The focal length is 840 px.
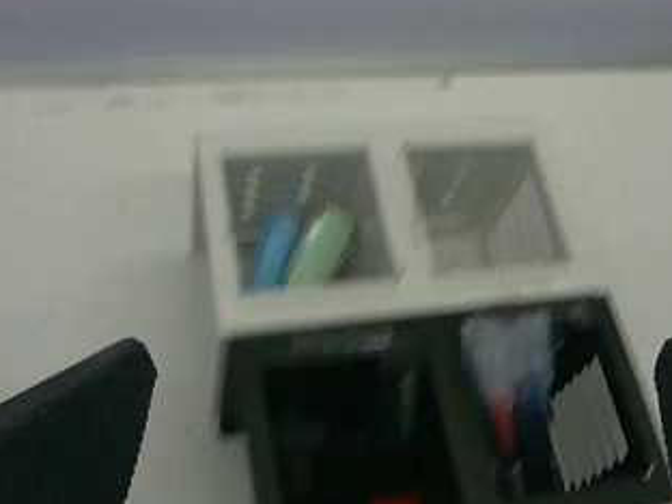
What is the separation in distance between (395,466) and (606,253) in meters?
0.270

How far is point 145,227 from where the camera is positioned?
1.753 ft

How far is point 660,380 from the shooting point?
149 mm

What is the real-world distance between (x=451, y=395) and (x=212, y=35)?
0.357 metres

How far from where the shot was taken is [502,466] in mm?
391

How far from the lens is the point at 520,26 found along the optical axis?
26.28 inches

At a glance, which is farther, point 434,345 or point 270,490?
point 434,345

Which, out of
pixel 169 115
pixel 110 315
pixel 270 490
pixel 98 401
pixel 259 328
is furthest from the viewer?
pixel 169 115

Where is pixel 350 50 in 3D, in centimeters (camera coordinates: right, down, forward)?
(1.2, -15.3, 64.5)

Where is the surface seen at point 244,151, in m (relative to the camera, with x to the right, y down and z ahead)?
(-0.043, -0.048, 0.415)

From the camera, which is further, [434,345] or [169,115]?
[169,115]

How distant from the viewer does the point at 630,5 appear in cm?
66.9

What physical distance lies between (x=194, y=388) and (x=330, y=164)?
155 mm

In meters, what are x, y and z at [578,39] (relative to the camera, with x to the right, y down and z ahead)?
(0.204, -0.179, 0.690)

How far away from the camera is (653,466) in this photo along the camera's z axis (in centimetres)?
36.7

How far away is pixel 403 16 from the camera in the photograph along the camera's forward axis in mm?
635

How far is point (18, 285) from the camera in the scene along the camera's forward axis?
1.655ft

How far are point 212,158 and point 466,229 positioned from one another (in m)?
0.183

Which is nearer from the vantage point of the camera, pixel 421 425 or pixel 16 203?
pixel 421 425

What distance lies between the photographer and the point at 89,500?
12.9 centimetres

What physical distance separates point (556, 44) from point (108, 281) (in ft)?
1.334

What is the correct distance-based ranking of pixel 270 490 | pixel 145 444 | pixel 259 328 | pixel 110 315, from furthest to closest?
pixel 110 315 > pixel 145 444 > pixel 259 328 > pixel 270 490

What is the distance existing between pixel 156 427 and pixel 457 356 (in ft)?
0.617
